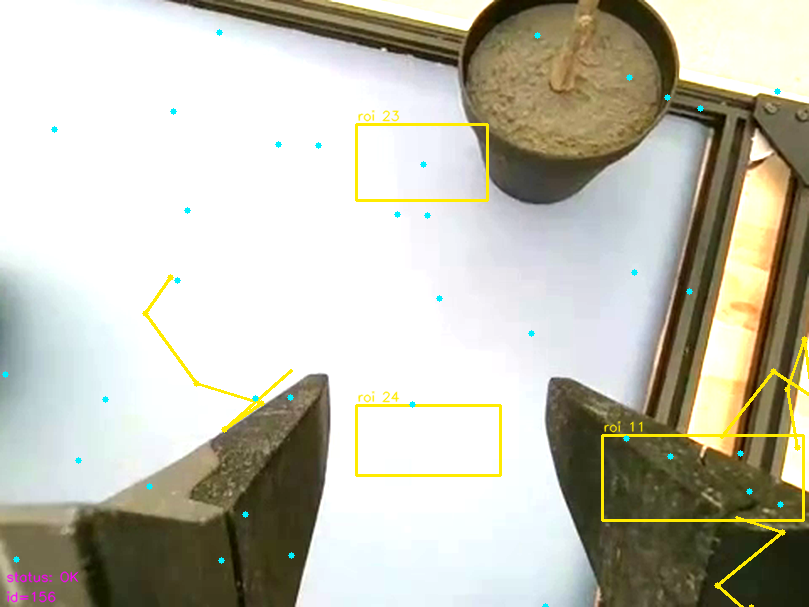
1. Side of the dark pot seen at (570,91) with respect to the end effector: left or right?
Right
